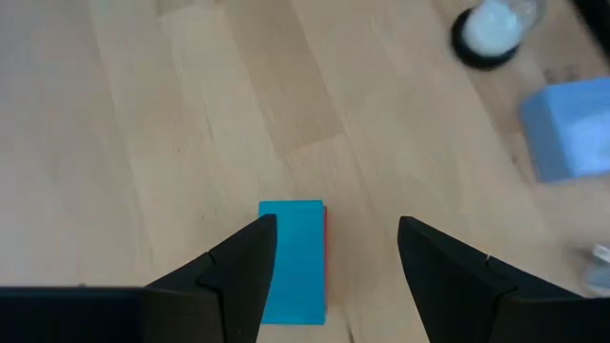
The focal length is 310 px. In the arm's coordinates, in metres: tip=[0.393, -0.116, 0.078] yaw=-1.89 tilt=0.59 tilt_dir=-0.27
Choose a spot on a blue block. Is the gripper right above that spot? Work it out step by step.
Blue block: at (295, 308)
Spot straight below the gripper: (329, 238)
Error right in the image ~ -0.017 m
Error up in the image ~ -0.034 m
Image right, in the arm's axes = (cos(yaw), sin(yaw)) = (cos(-1.89), sin(-1.89)) = (-0.314, -0.949)
Image up, in the arm's axes = (-sin(yaw), cos(yaw)) = (0.949, -0.314)
Move = error right * image right + error up * image up = -0.017 * (-0.314, -0.949) + (-0.034) * (0.949, -0.314) = (-0.027, 0.027) m
New position = tip + move = (0.393, -0.116) + (-0.027, 0.027) = (0.366, -0.089) m
Distance to move = sqrt((-0.027)**2 + 0.027**2) = 0.038 m
Lined up (within 0.02 m)? 0.038 >= 0.02, so no
